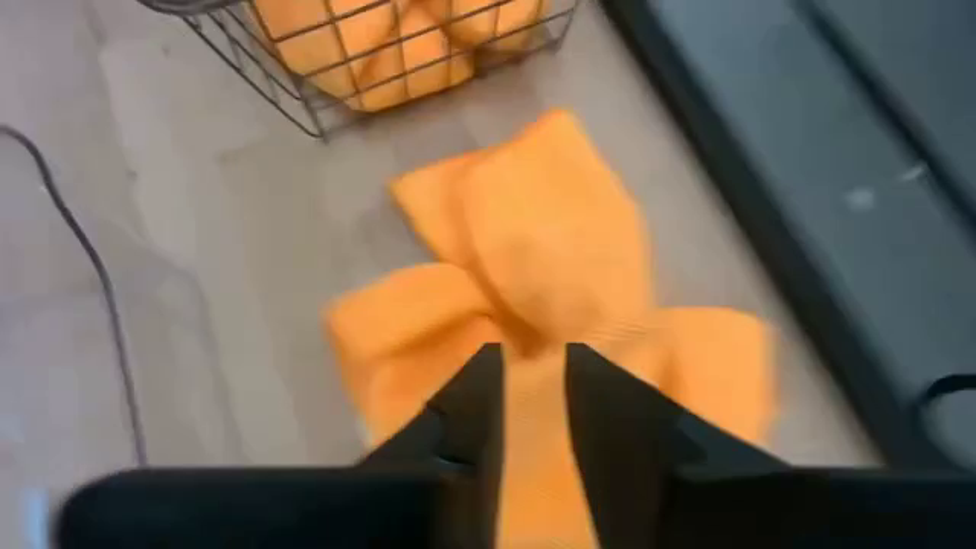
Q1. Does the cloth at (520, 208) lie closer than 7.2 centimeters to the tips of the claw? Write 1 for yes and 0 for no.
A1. 0

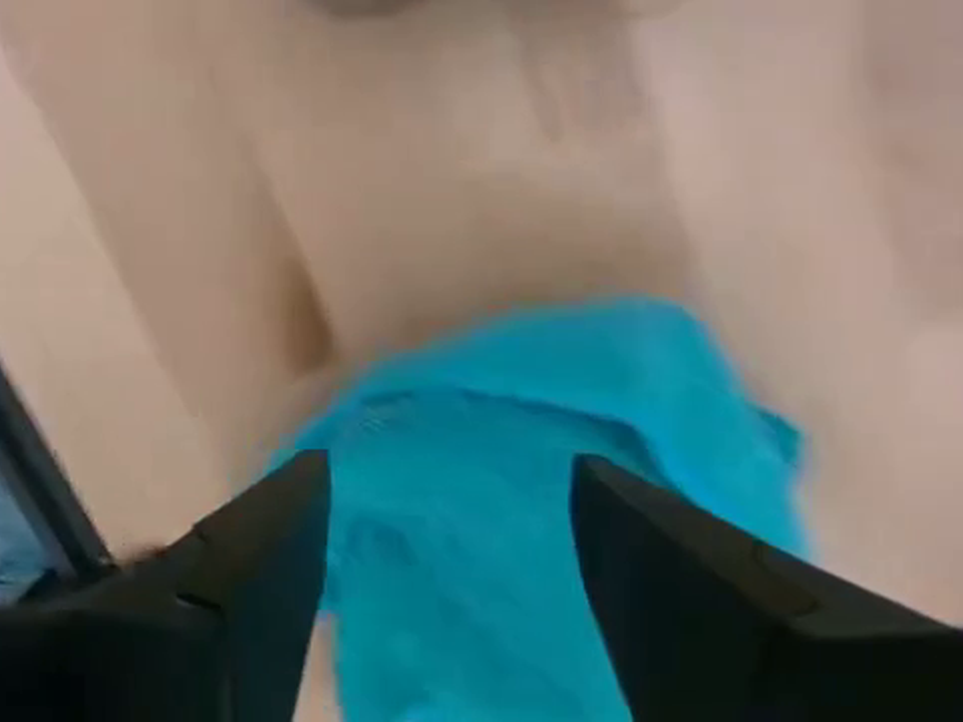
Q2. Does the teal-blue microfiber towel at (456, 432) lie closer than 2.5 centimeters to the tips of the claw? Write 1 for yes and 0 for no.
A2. 0

